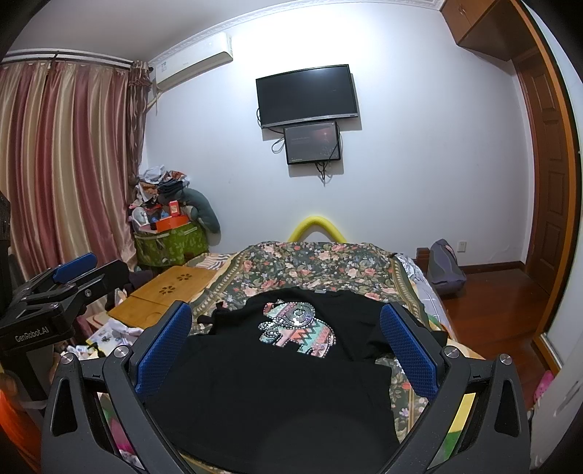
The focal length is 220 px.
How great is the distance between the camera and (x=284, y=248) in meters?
1.02

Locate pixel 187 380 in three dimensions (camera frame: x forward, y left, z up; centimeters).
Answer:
(30.1, 16.3, -23.2)

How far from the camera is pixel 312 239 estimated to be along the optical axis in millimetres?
1775

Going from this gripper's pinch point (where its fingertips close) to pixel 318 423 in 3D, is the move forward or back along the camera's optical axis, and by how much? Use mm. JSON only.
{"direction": "forward", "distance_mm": 107}

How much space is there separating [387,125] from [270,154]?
3.034ft

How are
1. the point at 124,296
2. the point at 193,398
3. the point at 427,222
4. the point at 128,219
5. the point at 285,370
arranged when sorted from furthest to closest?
the point at 128,219 > the point at 427,222 > the point at 124,296 > the point at 285,370 > the point at 193,398

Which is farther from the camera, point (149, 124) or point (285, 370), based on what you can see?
point (149, 124)

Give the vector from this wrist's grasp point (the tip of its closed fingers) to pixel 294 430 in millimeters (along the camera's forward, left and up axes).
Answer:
(99, -12, -220)

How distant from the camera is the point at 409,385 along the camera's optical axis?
30.2cm

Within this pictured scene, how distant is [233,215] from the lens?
1896 millimetres

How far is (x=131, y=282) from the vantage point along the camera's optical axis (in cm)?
100.0

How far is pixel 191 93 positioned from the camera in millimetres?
1635

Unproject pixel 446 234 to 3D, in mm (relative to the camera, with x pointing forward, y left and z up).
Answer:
(1474, -1305, 60)

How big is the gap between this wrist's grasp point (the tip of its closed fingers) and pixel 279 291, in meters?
0.47

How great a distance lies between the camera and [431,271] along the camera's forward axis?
1.33m

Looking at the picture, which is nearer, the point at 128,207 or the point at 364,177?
the point at 364,177

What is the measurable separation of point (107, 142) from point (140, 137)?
1.354 ft

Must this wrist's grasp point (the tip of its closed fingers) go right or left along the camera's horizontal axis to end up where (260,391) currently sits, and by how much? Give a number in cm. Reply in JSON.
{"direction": "left", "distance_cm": 3.8}

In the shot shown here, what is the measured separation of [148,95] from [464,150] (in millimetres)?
3059

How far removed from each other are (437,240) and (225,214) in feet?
5.91

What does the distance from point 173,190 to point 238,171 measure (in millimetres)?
578

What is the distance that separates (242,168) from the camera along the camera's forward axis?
175.1 centimetres

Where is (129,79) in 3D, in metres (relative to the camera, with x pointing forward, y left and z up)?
(1.445, 1.617, 1.702)

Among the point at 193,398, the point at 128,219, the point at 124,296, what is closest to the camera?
the point at 193,398

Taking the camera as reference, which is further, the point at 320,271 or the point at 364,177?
the point at 364,177

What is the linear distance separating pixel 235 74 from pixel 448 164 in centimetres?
187.5

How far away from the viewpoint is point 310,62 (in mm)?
1321
